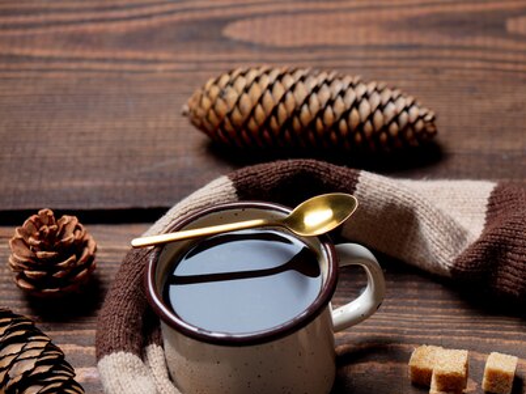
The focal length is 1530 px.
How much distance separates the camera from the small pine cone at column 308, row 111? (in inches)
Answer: 32.1 inches
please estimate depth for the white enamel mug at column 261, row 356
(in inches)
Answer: 25.4 inches
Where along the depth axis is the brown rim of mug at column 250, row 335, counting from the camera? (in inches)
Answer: 24.9 inches
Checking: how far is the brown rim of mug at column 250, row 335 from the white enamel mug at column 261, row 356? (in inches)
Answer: 0.6 inches
